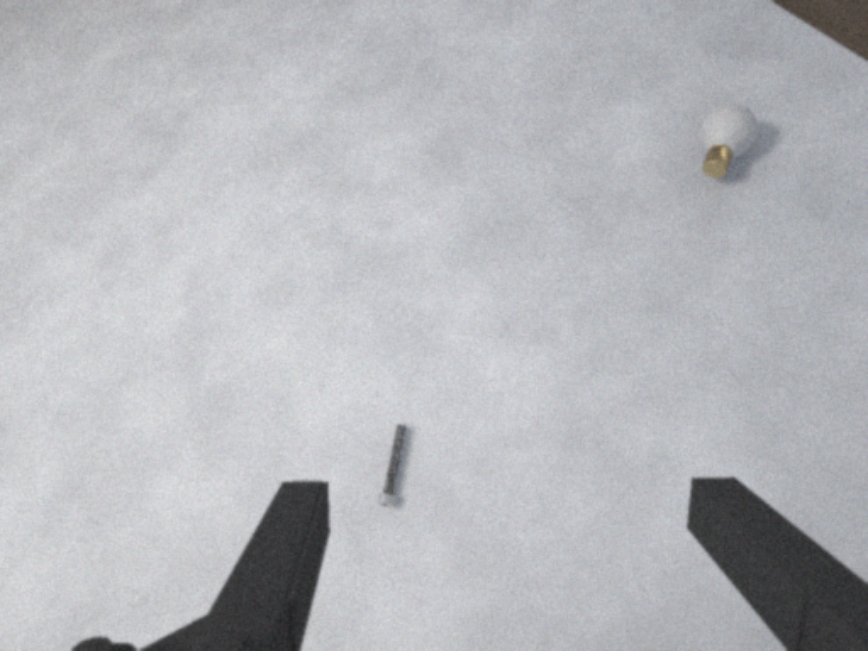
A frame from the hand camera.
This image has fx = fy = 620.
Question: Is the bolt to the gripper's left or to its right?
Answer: left

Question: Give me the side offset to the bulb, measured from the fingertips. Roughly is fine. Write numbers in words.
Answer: six inches to the right

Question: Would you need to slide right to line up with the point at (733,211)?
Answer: yes

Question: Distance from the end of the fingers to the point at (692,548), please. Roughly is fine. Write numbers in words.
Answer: eight inches

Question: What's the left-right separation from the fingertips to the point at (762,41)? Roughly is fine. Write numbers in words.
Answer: nine inches to the right

